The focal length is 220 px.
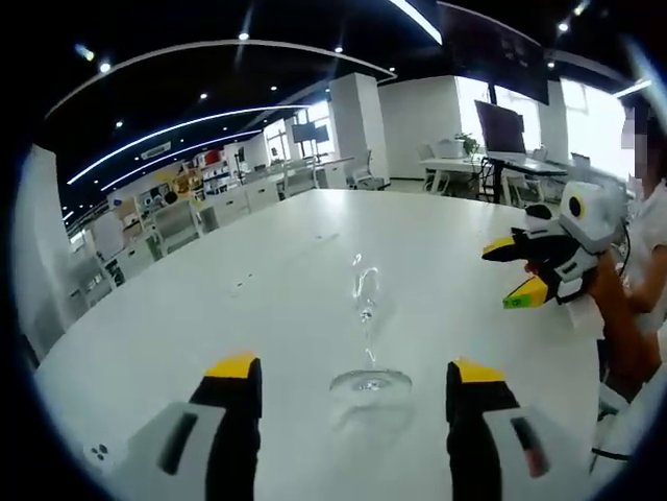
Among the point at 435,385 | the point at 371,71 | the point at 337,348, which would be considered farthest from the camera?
the point at 371,71

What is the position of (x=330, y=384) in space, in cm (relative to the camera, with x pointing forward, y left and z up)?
(20.3, 1.9, -13.4)

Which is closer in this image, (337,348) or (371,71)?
(337,348)

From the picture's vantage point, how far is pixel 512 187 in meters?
1.645

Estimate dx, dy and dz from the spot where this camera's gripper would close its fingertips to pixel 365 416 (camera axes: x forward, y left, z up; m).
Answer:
(0.041, -0.018, -0.098)

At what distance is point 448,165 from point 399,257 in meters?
1.932

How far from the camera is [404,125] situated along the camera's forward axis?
436.9 cm

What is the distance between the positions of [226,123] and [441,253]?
6.542 meters

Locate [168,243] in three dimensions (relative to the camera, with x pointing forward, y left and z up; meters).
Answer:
(1.528, 1.685, 0.128)

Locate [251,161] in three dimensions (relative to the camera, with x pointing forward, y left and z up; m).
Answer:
(5.778, 2.980, 2.934)

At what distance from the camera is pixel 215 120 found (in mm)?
3947

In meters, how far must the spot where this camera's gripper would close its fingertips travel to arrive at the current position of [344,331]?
0.152

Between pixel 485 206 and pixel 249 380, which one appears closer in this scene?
pixel 249 380

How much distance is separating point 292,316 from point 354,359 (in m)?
0.123

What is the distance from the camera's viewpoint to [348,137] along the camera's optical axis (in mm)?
3848

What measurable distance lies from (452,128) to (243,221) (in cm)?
468.5

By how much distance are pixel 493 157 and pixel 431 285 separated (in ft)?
2.189

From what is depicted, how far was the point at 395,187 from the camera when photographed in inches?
171.35

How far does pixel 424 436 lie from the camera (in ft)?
0.444

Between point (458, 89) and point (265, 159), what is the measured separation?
17.924 feet

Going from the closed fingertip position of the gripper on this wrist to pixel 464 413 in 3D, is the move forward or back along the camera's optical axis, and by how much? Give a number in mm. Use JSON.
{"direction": "back", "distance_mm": 70}

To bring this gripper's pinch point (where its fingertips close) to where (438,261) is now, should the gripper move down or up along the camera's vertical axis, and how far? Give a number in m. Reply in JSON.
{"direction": "up", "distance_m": 0.043}

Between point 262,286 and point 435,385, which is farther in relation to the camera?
point 262,286

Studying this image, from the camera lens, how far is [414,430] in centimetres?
14.4

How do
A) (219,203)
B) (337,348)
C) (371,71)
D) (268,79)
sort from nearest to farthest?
(337,348)
(219,203)
(268,79)
(371,71)

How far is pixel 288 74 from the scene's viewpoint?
2.950m

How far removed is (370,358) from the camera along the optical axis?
0.745ft
